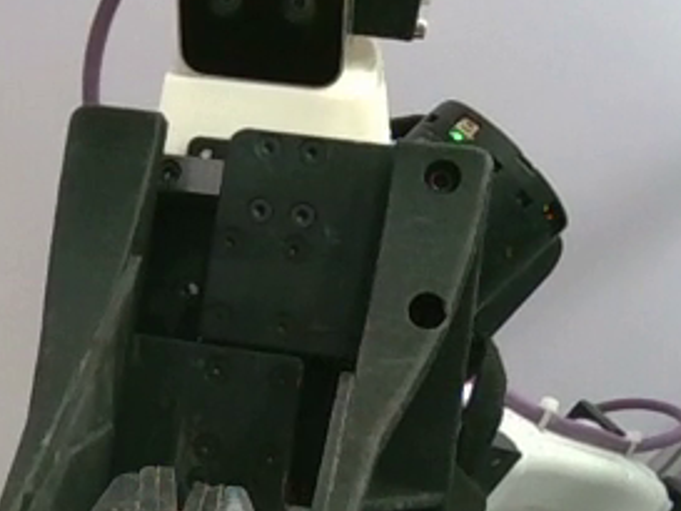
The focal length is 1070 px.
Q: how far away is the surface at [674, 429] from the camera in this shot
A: 77.8 centimeters
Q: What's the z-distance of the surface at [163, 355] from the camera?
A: 23.4 centimeters
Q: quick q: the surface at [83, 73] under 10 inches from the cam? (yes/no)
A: no
